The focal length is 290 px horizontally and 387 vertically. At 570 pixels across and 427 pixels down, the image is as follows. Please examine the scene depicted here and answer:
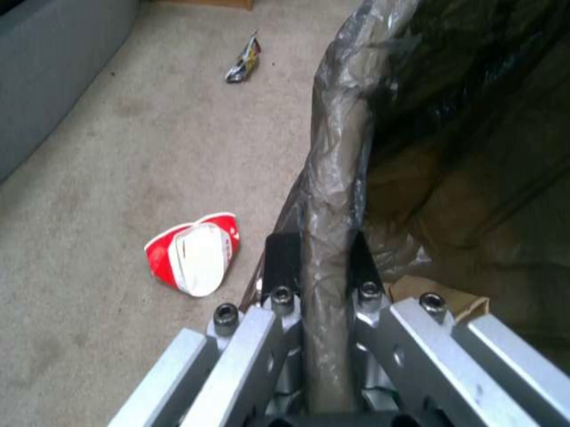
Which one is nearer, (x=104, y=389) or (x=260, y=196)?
(x=104, y=389)

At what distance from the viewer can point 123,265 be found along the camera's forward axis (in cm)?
50.1

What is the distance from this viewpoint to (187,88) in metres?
0.828

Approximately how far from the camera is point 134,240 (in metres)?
0.533

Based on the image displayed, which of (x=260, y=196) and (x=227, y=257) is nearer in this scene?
(x=227, y=257)

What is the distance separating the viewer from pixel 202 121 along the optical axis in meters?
0.750

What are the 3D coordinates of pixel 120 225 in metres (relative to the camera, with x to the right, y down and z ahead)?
(-0.309, 0.013, 0.549)

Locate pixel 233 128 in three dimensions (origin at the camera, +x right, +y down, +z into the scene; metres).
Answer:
(-0.132, -0.164, 0.743)

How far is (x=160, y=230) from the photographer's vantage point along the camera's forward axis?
546mm

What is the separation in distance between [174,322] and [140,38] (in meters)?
0.817

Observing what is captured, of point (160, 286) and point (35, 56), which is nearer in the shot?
point (160, 286)

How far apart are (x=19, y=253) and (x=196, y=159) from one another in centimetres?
33.5

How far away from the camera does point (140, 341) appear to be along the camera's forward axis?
439 millimetres

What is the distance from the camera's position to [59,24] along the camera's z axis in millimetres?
683

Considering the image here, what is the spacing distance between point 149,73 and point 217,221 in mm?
522

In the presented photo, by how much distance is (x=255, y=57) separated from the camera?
0.930 metres

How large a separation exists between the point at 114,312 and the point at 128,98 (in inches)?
19.71

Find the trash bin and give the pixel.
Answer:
(332, 178)
